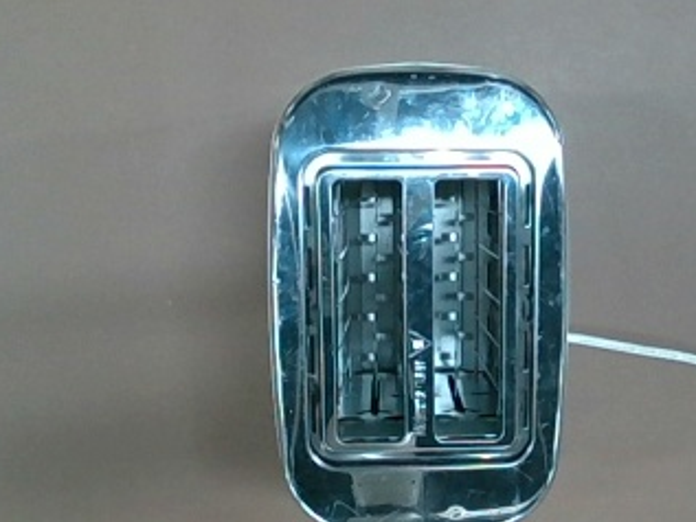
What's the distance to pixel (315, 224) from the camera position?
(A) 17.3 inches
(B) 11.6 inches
(A)

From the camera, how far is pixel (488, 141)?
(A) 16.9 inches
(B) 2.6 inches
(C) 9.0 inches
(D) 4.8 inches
(A)

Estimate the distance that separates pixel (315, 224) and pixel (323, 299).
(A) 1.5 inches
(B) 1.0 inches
(A)

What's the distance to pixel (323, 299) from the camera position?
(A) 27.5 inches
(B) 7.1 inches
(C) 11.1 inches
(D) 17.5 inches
(D)

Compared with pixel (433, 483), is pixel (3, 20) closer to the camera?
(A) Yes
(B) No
(B)

